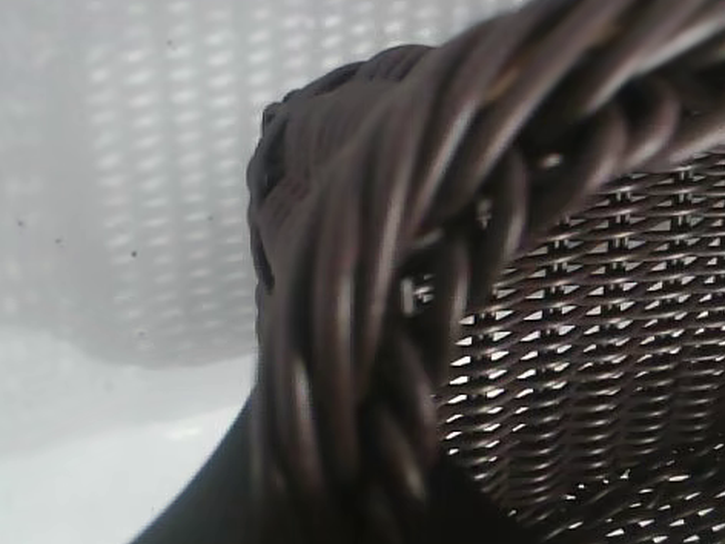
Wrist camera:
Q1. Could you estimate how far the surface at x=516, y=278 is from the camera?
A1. 18.5 cm

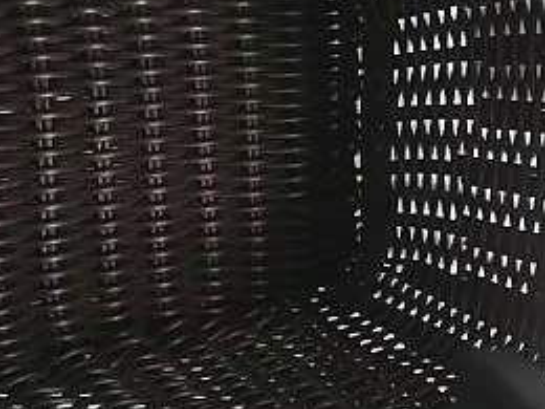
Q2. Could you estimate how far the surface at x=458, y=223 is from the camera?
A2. 37.3 cm

